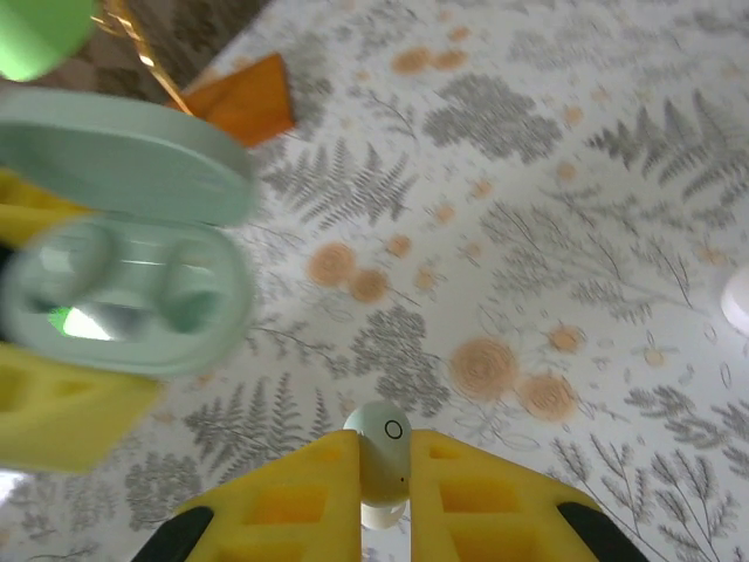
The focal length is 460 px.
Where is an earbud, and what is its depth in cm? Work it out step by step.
Pixel: (380, 439)
Endpoints: (372, 401), (396, 523)
Span in the image = √((396 - 372)² + (523 - 401)²) = 124 px
Actual span ≈ 2.8 cm
Depth = focal length × actual span / span in the image = 460 × 2.8 / 124 = 10.4 cm
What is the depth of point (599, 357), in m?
0.272
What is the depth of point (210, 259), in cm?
11.1
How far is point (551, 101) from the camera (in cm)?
37.8
